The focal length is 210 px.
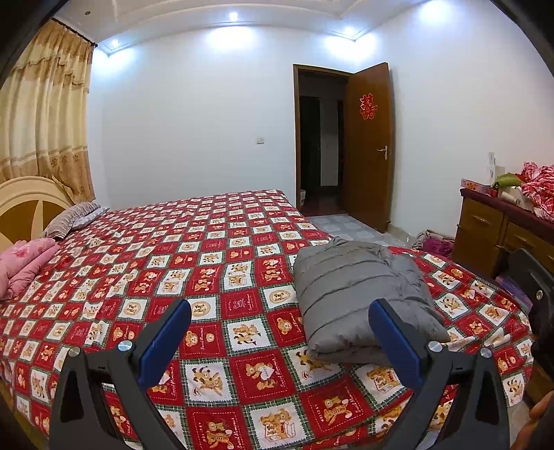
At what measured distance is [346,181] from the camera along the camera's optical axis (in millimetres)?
2980

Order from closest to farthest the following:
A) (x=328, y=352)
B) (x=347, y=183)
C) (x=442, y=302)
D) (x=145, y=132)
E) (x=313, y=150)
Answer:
(x=328, y=352) < (x=442, y=302) < (x=145, y=132) < (x=347, y=183) < (x=313, y=150)

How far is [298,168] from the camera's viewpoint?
102.24 inches

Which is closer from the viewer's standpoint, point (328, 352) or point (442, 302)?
point (328, 352)

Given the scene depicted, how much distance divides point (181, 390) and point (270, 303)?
0.882ft

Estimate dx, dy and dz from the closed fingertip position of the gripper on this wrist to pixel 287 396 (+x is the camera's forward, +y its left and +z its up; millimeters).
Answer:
(135, -14, -211)

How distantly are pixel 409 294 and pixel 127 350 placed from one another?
15.33 inches

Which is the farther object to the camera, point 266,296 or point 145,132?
point 145,132

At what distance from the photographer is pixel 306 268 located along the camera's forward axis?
471 millimetres

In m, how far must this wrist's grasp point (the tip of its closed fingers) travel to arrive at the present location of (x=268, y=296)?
0.368

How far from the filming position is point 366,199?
2.579 meters

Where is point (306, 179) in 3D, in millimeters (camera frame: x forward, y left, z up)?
(4170, -559, 1174)

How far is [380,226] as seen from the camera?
2380 mm

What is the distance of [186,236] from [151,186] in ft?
6.119

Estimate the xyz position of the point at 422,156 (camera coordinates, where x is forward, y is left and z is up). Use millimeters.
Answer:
(1585, -1365, 771)

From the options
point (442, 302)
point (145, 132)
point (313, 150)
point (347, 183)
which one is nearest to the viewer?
point (442, 302)

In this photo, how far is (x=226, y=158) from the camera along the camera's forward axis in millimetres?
2320

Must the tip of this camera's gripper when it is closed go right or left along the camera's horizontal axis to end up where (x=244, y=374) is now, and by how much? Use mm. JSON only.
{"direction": "left", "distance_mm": 55}

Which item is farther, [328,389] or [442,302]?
[442,302]

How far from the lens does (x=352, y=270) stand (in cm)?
38.3

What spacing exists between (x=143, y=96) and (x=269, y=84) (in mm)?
1526

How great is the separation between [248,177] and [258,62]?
1.496m

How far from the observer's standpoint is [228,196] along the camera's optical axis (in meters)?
1.573

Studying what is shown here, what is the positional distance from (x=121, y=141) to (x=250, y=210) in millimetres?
2145

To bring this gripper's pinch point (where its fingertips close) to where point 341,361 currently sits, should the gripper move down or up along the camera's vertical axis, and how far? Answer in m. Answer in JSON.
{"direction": "down", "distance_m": 0.146}

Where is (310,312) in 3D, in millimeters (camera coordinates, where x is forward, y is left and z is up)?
(339, -53, -123)

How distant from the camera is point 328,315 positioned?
0.299 metres
